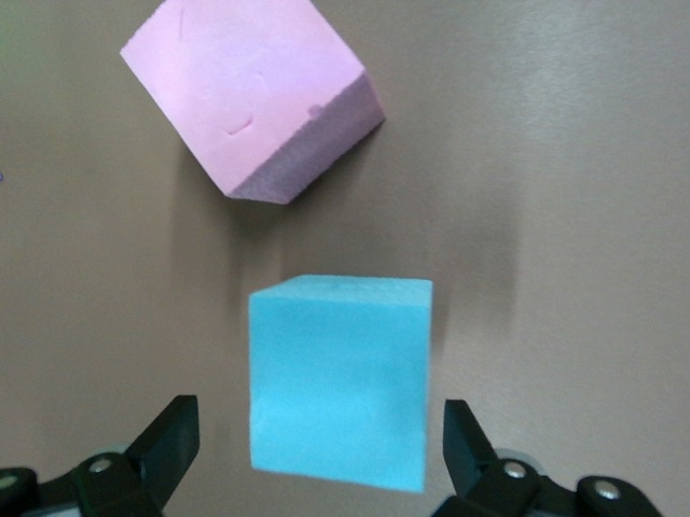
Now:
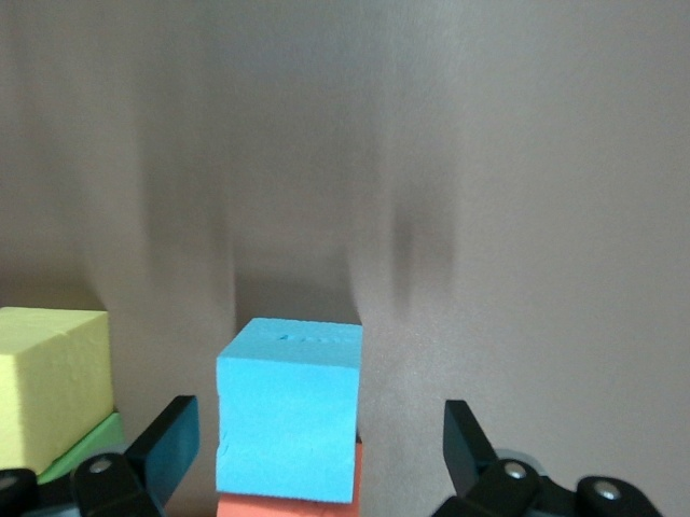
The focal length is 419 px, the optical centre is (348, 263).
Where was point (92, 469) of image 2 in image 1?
on the gripper
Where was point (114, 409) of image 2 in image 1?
out of view
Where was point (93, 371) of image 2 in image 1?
out of view
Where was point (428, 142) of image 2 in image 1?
out of view
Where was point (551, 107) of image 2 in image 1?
out of view
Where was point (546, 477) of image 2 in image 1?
on the gripper
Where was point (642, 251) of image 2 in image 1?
out of view
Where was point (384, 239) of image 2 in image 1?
out of view
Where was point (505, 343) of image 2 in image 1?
out of view
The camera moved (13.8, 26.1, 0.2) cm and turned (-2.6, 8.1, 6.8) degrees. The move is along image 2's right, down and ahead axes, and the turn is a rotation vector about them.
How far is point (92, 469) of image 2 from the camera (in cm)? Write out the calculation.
Same point in image 1: it moves with the camera, so can't triangulate
Depth by eye ≈ 10.2 cm
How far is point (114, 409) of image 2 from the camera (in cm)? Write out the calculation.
Same point in image 1: out of view, so can't triangulate
Depth by eye ≈ 23.5 cm
